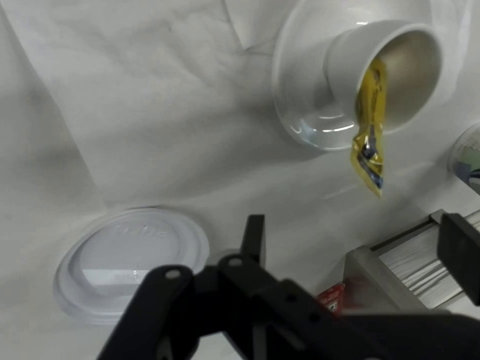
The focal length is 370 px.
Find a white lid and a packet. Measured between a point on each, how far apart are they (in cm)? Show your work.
White lid: at (138, 250), depth ≈ 24.1 cm
Packet: at (372, 118), depth ≈ 19.1 cm
Offset across the image ≈ 16.2 cm
Depth offset = 24.1 − 19.1 = 5.0 cm
Distance = √(offset across the image² + depth offset²) = √(16.2² + 5.0²) = 17.0 cm
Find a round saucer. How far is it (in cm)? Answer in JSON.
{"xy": [296, 85], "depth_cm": 22.2}
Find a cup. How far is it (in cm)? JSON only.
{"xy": [352, 65], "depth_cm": 19.7}
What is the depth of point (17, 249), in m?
0.204
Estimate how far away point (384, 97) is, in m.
0.215
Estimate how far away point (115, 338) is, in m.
0.086
